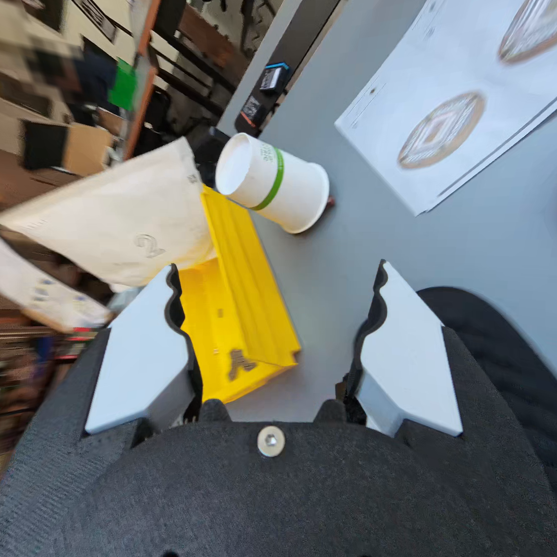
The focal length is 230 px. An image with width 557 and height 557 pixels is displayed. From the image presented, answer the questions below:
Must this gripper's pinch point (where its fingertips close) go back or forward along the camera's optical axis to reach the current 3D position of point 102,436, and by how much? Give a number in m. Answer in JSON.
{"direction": "back", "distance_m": 0.098}

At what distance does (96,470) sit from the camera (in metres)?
0.049

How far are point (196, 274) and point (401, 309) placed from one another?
1.554 feet

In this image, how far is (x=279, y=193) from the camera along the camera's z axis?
0.817ft

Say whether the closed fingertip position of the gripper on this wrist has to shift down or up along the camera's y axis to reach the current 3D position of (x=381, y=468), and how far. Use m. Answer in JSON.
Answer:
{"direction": "down", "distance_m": 0.052}

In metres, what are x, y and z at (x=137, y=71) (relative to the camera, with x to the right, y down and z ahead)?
(-0.877, -1.289, 1.456)

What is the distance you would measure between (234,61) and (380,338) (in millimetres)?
2786

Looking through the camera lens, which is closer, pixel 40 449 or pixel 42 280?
pixel 40 449

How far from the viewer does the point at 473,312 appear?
6.92 inches

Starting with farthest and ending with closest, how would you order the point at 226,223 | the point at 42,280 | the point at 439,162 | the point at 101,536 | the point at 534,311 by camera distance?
the point at 42,280, the point at 226,223, the point at 439,162, the point at 534,311, the point at 101,536

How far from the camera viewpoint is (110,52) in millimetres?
2844

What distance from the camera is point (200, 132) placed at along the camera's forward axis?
239.9 centimetres

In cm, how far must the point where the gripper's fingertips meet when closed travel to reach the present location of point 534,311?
18.8

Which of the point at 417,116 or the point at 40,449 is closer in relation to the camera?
the point at 40,449

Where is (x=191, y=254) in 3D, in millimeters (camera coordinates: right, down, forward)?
(-150, -41, 402)

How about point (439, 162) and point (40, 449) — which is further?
point (439, 162)

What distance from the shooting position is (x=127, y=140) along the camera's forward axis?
147.2 centimetres

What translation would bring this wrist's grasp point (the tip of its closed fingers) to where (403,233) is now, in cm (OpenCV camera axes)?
(12.6, -3.1, 8.1)

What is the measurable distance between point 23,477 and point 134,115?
6.079 ft

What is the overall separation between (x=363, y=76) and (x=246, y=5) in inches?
85.54

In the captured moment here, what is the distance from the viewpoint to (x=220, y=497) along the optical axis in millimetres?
43

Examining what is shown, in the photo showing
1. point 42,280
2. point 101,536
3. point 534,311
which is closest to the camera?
point 101,536

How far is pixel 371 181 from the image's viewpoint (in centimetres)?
26.4

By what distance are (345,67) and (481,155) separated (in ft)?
0.722

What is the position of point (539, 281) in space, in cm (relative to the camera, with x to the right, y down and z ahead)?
(18.6, 0.2, 16.7)

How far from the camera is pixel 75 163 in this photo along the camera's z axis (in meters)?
1.586

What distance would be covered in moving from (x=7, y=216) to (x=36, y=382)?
17.086 ft
